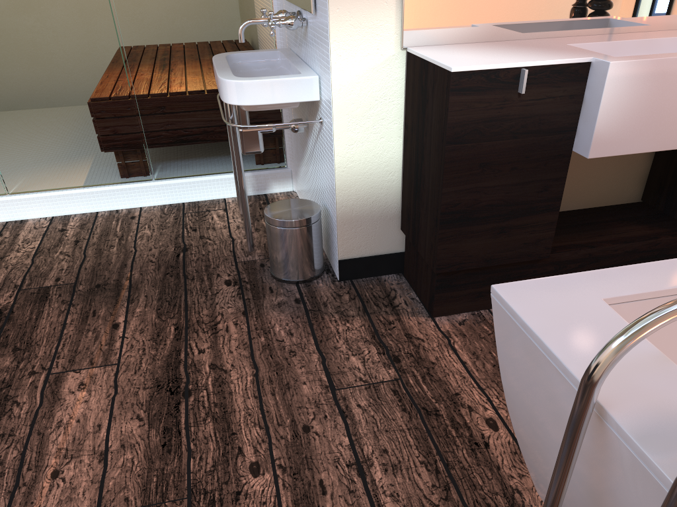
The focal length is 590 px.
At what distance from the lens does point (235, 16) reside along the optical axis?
2.67 m

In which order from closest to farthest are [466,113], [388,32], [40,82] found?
1. [466,113]
2. [388,32]
3. [40,82]

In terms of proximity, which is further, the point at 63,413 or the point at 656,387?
the point at 63,413

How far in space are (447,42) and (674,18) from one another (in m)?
0.82

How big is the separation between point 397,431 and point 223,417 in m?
0.50

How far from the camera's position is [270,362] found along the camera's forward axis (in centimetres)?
188

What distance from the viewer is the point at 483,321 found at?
2.04 m

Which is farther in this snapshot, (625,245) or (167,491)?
(625,245)

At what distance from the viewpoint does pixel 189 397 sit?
174cm

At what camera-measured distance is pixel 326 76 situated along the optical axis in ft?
6.29

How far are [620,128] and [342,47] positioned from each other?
2.82ft

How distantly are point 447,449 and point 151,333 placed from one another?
42.6 inches

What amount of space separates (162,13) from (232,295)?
1.34 m

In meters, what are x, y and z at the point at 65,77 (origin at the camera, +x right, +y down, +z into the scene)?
(-1.23, -0.90, 2.63)

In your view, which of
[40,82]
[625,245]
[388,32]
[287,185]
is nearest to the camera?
[388,32]

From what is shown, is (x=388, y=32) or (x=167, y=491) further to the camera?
(x=388, y=32)

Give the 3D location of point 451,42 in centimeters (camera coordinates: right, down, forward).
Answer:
(36, -75, 188)

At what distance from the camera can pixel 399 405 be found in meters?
1.69

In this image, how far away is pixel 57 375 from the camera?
1.85m

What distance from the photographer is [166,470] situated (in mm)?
1514

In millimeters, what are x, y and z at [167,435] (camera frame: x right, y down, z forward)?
(-472, 438, 1617)

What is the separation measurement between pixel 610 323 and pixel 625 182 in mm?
1732

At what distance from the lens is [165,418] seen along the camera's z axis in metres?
1.67
